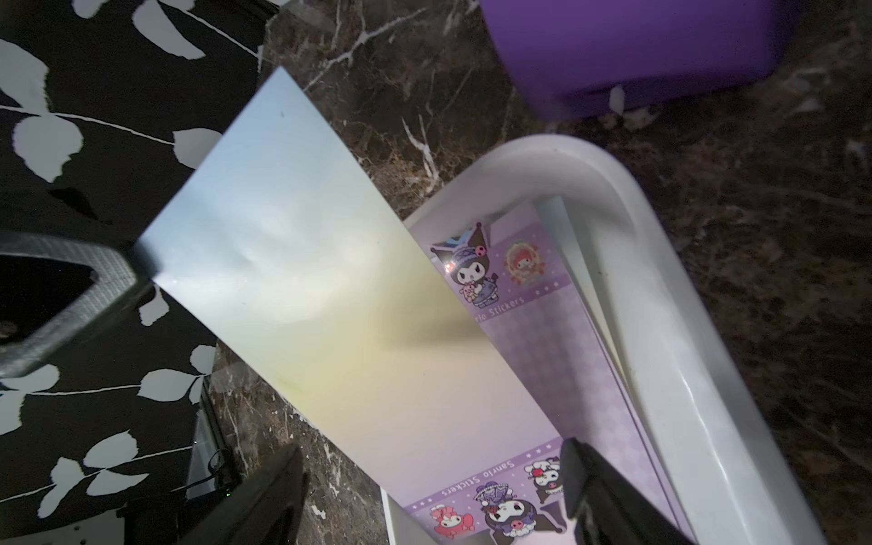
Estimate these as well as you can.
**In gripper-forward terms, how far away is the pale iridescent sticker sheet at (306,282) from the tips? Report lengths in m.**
0.042

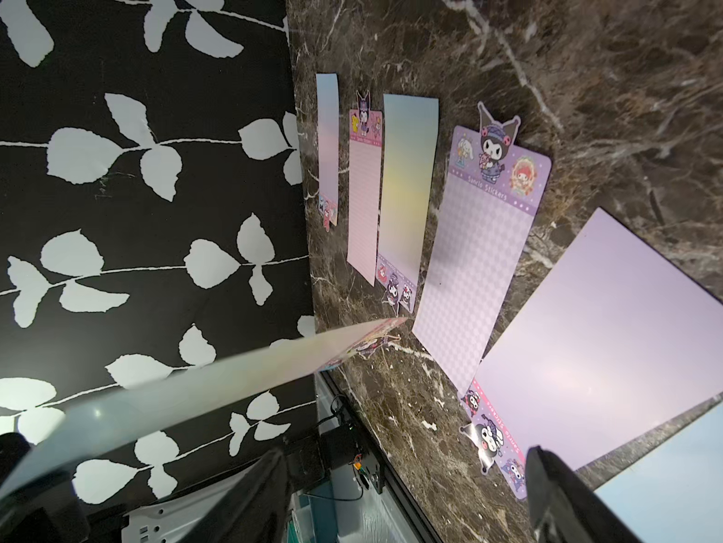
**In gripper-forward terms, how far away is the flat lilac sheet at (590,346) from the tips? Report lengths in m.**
0.092

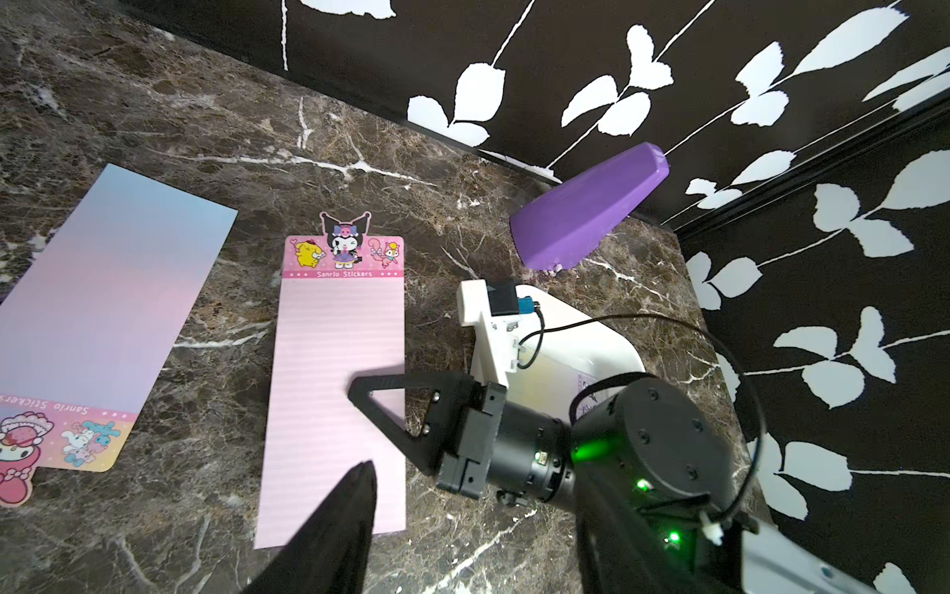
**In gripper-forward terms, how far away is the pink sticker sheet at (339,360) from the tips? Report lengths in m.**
0.167

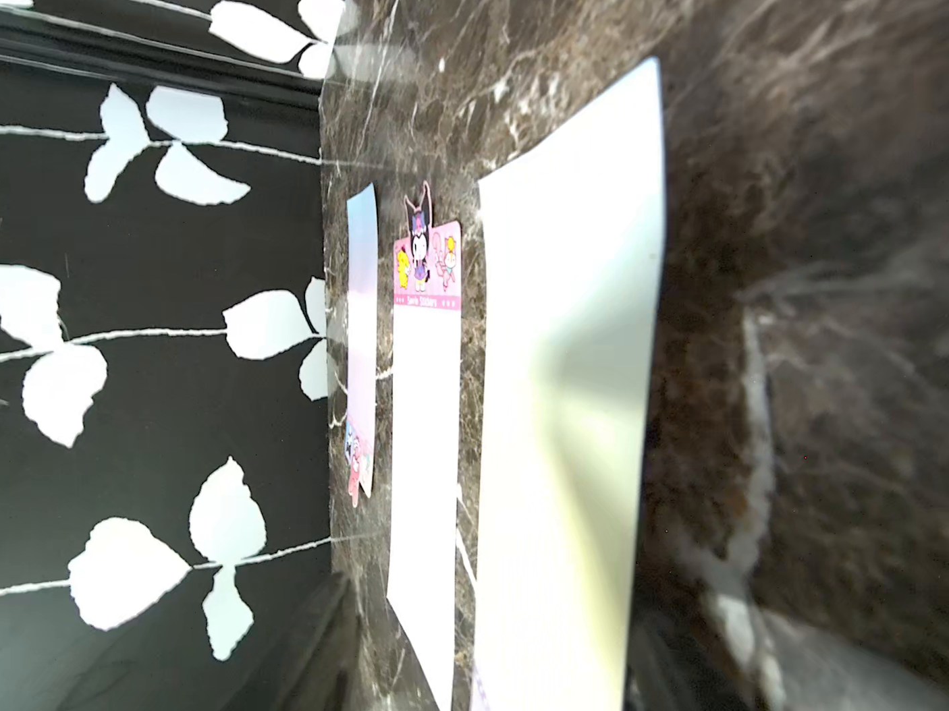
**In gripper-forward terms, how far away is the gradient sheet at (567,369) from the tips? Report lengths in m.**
0.044

